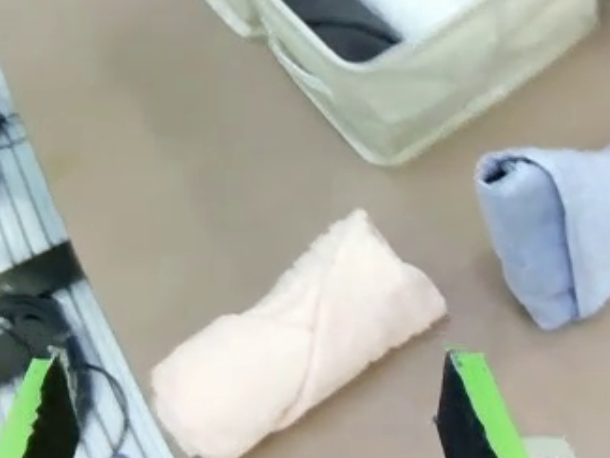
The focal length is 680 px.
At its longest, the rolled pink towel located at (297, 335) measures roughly 21.0 cm.
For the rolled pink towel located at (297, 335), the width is 8.8 cm.
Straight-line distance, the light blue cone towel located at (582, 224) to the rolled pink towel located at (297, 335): 20.8 cm.
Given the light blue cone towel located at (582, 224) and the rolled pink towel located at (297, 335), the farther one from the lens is the rolled pink towel.
